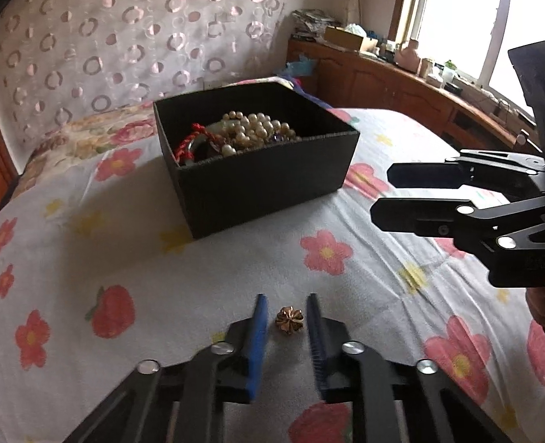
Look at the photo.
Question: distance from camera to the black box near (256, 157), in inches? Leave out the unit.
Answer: 5.2

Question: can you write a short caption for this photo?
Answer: black gripper jaws close in on a small gold bead on a flowery tablecloth, with a box of beaded jewelry behind it.

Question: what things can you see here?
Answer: black box, beaded jewelry, small gold bead, floral tablecloth, black grippers, wooden cabinets, window

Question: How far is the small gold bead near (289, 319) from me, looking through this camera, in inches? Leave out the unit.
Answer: 4.7

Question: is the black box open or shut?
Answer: open at the top

